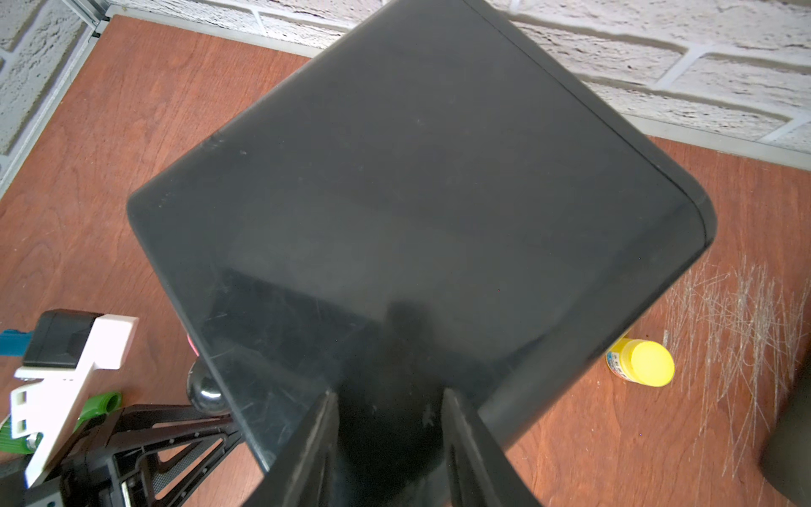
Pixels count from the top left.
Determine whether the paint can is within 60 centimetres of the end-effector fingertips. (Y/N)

Y

